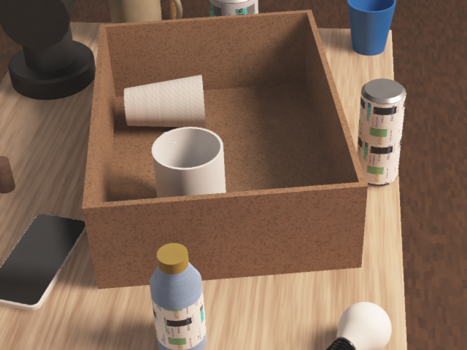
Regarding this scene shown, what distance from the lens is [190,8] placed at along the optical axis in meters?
2.826

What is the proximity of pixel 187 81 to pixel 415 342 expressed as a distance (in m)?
0.814

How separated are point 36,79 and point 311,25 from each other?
0.412 m

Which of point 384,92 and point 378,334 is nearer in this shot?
point 378,334

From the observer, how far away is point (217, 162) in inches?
37.94

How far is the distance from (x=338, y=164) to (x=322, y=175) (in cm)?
7.2

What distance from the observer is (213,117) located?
120.9 cm

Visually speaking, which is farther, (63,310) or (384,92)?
(384,92)

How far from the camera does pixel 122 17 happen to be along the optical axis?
1.335 meters

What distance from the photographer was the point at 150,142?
3.832ft

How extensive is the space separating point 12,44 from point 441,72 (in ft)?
4.354

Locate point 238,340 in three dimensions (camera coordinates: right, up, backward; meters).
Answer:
(0.005, -0.174, -0.890)

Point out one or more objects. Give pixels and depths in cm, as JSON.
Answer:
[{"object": "phone", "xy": [39, 260], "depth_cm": 98.5}]

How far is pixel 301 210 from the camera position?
906 mm

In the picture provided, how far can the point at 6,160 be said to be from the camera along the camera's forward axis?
3.550 feet

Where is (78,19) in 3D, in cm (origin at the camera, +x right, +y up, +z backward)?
(-51.1, 51.4, -279.6)

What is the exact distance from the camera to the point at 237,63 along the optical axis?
1.242m
